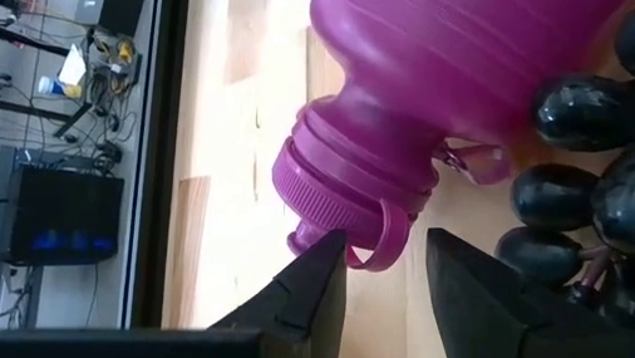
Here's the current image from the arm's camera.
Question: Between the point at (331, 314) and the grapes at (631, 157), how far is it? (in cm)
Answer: Around 6.7 cm.

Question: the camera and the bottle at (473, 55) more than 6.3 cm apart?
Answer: Yes.

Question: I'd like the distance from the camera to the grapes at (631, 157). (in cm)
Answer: I'd say 7.5 cm.

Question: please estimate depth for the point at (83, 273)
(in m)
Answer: I'd estimate 2.675 m.

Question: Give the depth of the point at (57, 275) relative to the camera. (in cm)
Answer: The point at (57, 275) sits about 293.6 cm away.

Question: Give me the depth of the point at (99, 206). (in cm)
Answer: The camera is 248.5 cm from the point at (99, 206).

